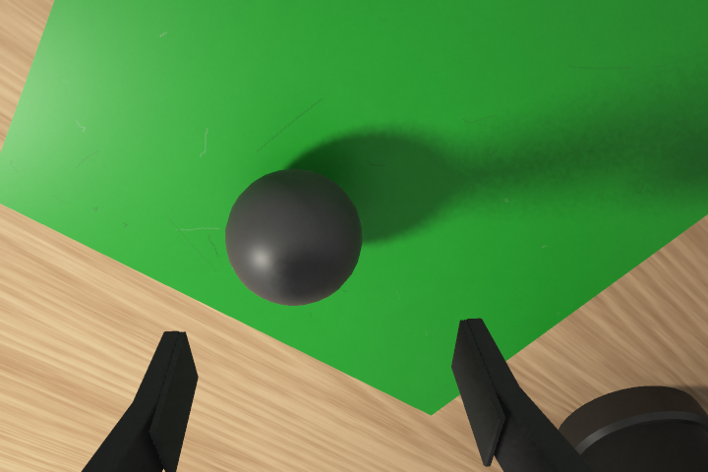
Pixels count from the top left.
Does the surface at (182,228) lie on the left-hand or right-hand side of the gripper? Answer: Left
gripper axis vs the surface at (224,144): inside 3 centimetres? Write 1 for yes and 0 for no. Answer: 0
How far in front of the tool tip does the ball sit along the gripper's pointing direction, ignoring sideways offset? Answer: 3.3 centimetres
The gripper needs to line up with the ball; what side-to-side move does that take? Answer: Left by 1.0 centimetres
